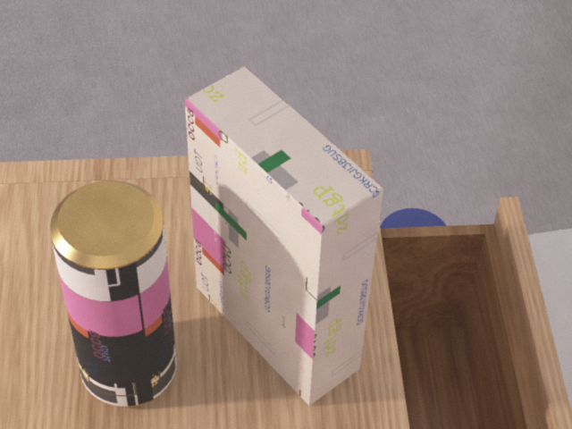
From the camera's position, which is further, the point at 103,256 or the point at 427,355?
the point at 427,355

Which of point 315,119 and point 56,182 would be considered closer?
point 56,182

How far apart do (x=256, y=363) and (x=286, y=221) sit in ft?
0.457

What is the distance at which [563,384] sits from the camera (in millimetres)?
683

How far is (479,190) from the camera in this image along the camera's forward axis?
2.072 m

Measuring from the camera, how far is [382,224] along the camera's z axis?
102.6cm

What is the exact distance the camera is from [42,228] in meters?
0.721

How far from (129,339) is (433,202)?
1.502m

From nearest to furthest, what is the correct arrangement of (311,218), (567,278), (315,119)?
(311,218)
(567,278)
(315,119)

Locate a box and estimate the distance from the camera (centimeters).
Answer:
[281, 231], 56.2 centimeters

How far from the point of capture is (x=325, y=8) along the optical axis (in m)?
2.363

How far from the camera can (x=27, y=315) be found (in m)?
0.681

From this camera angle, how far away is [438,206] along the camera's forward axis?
2.048m

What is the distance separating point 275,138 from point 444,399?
0.339 metres

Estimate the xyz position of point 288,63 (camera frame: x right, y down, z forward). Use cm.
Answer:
(0.4, -28.9, 226.3)

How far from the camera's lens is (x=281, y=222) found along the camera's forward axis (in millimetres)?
556

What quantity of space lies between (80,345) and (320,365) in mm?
124

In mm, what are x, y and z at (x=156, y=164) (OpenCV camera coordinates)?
(-82, -32, 755)
